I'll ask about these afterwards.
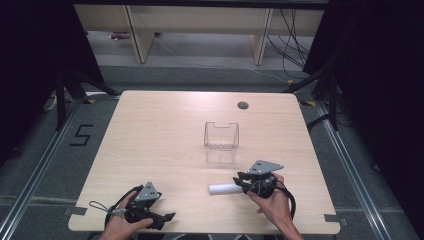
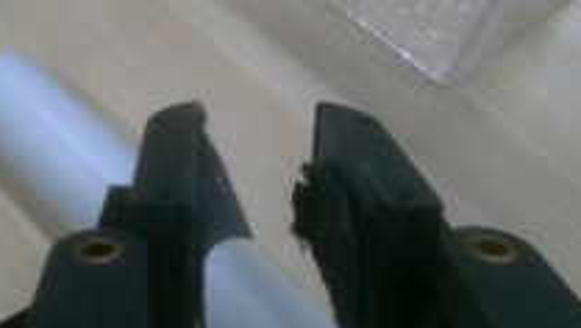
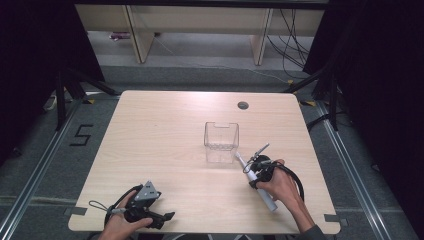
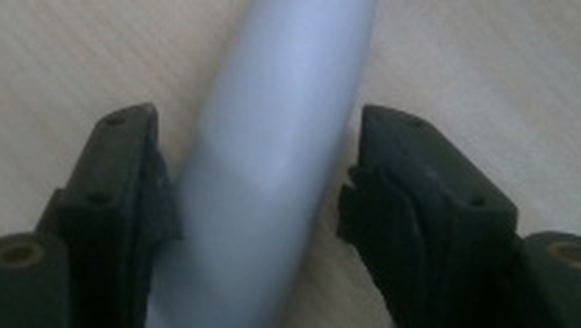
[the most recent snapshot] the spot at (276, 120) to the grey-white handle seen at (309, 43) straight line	1.5 cm
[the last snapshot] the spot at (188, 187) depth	9.3 cm
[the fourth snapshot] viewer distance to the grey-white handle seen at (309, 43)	9.7 cm
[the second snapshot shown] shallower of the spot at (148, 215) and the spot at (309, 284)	the spot at (148, 215)
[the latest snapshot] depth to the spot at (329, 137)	9.5 cm
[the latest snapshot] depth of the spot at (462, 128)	12.8 cm
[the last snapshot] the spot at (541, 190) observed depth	13.1 cm
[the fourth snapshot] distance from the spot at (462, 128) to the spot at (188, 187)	6.2 cm
